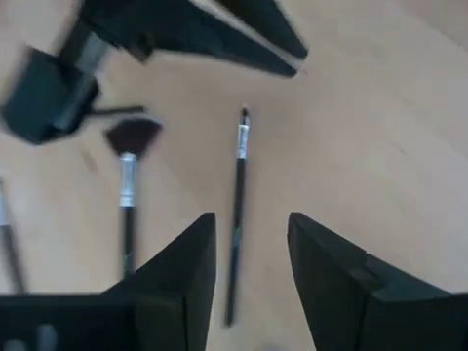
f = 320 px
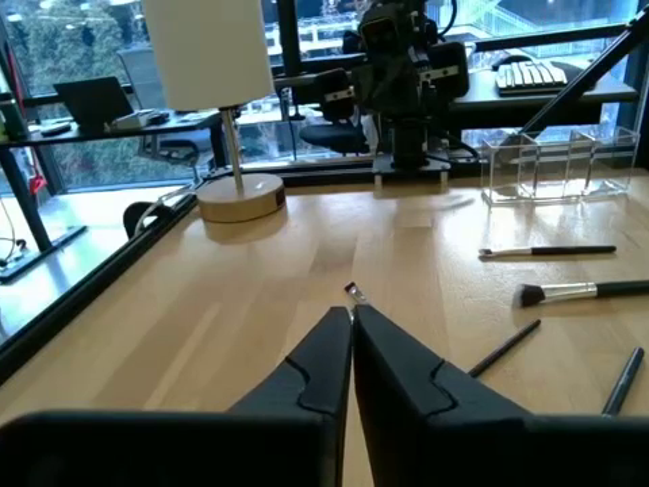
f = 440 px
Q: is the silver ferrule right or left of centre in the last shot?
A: Right.
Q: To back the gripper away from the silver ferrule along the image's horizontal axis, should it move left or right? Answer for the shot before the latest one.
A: Right.
